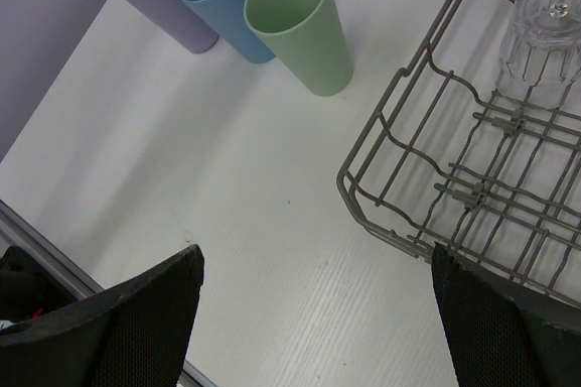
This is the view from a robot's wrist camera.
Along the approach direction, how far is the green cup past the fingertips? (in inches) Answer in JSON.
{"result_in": 10.3}
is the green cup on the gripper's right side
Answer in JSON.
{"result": false}
